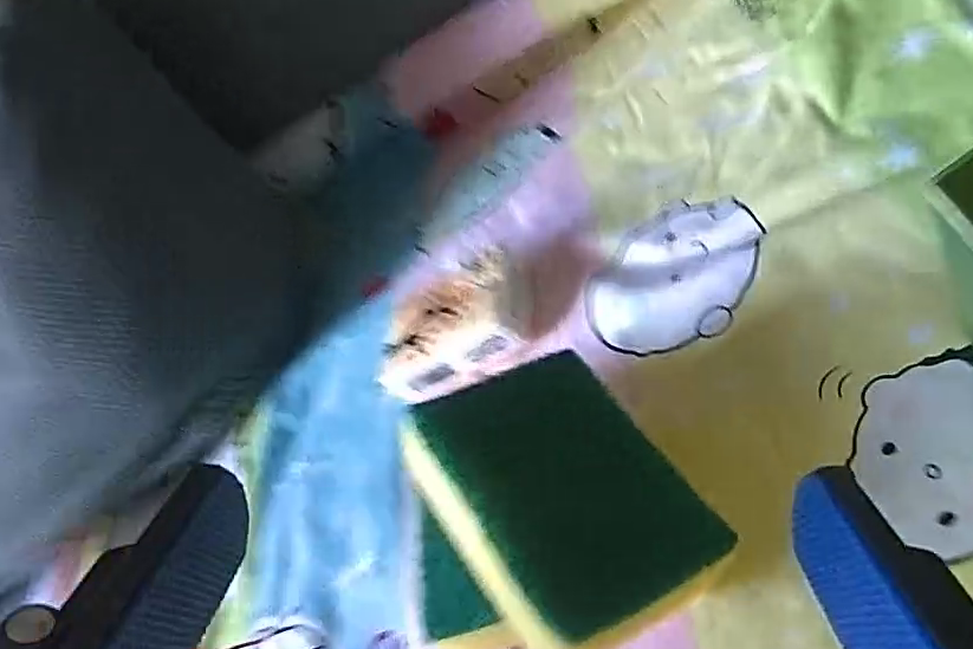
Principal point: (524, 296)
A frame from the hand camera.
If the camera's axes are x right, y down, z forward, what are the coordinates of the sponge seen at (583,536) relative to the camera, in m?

(0.014, 0.067, 0.177)

